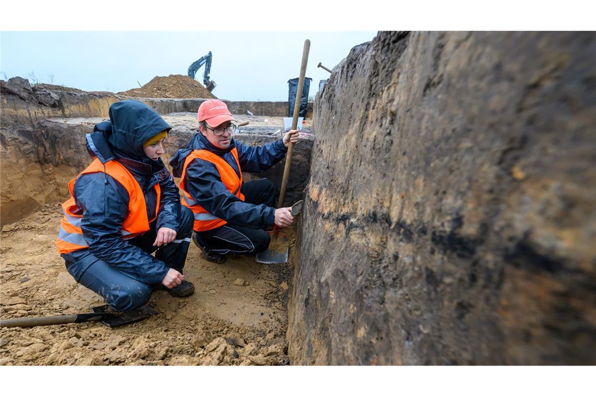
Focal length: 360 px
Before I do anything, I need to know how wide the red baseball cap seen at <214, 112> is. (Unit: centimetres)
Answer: 19.2 cm.
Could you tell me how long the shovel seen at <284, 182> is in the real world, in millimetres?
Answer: 1442 mm.
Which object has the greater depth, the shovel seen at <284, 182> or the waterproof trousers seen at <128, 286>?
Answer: The shovel.
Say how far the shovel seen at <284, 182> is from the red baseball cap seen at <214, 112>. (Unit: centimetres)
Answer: 60.0 cm.
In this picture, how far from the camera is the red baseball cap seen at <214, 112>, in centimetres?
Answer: 194.3 cm.
